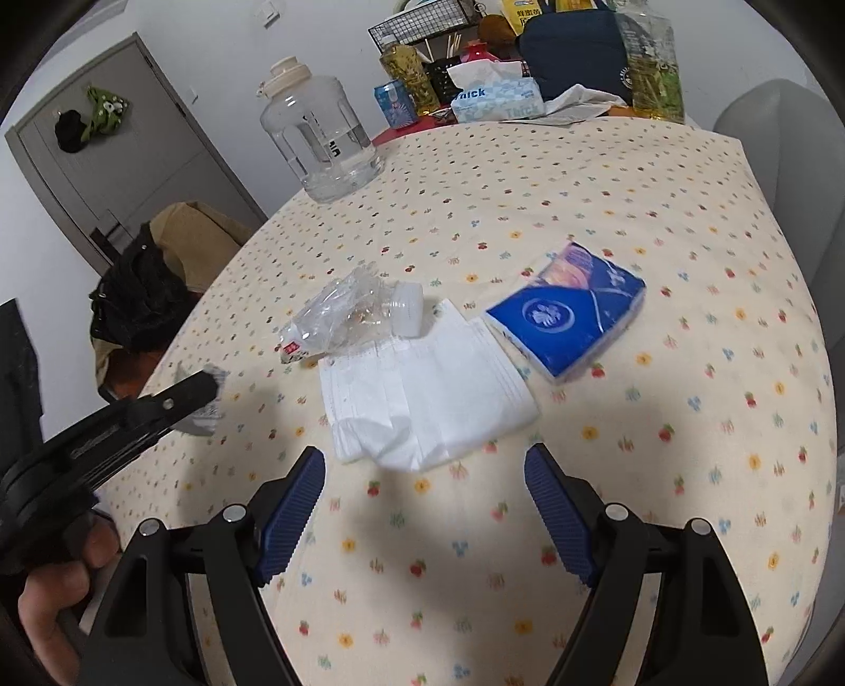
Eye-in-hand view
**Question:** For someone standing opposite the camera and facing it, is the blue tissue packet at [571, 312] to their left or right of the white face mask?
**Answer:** left

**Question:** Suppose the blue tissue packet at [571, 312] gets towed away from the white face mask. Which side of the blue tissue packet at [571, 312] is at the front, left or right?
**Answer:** right

